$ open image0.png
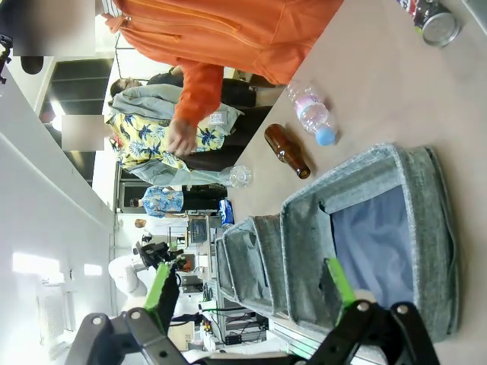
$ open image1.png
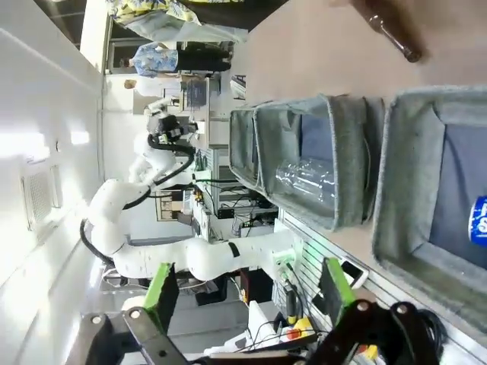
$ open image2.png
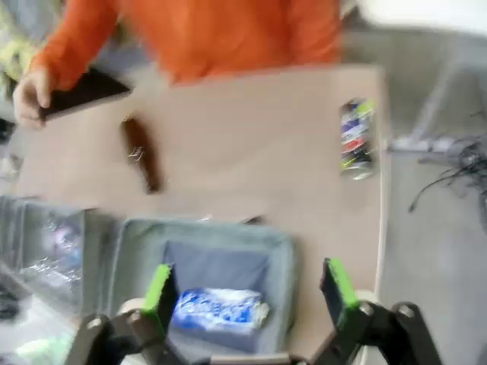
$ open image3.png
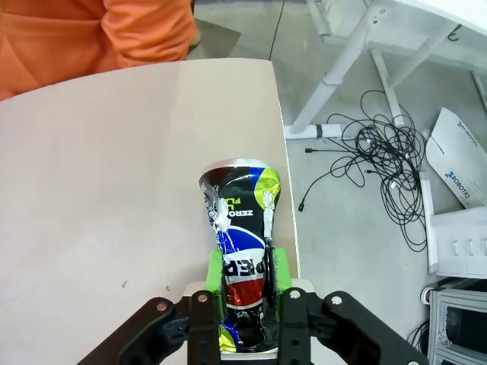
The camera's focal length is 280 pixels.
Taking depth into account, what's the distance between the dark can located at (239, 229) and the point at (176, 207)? Roughly 8 centimetres in a straight line.
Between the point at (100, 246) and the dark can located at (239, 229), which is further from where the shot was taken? The point at (100, 246) is deeper.
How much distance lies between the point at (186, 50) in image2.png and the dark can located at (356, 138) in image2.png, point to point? About 41 centimetres, straight-line.
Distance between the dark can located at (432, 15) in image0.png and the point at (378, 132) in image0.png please My estimate is 19 centimetres.
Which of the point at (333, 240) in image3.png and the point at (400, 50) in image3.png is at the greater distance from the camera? The point at (400, 50) in image3.png is further away.
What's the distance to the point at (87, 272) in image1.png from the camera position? Somewhere near 358 centimetres.
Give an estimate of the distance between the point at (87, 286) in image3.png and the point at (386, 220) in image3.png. roughly 119 centimetres
